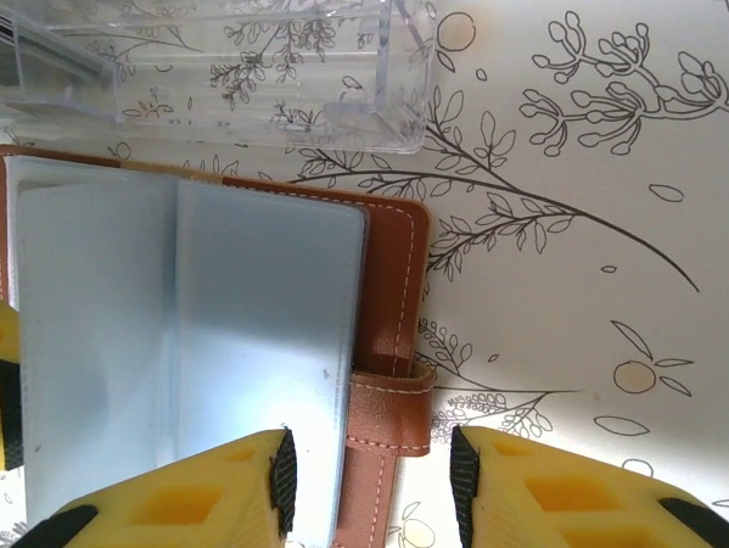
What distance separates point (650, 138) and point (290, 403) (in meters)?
0.10

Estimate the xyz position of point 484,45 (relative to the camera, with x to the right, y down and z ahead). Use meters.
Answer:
(0.028, -0.052, 0.107)

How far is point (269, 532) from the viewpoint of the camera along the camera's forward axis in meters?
0.07

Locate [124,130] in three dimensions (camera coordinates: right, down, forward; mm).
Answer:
(-76, -45, 149)

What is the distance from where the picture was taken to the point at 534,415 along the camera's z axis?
11.7cm

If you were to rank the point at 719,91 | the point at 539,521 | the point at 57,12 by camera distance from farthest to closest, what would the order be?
the point at 57,12, the point at 719,91, the point at 539,521

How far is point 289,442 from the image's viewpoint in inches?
3.42

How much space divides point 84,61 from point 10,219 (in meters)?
0.07

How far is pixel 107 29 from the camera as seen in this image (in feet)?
0.47

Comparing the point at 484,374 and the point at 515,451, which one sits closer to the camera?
the point at 515,451

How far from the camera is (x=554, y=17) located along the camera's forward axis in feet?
0.33

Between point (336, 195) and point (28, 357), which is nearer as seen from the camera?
point (28, 357)

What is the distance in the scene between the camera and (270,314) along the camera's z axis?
0.400 feet

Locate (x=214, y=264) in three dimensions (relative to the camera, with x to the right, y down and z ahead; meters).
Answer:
(-0.039, -0.002, 0.125)

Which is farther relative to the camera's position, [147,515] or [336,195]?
[336,195]

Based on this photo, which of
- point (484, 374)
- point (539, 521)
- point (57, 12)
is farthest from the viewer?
point (57, 12)

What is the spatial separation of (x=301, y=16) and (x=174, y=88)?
0.04 meters

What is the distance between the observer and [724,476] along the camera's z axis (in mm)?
104

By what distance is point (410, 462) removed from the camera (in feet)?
0.43

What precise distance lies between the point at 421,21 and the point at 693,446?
0.380 feet

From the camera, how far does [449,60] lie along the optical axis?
11.1 cm

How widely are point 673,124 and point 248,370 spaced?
115 millimetres

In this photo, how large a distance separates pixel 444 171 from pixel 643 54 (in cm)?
4.7
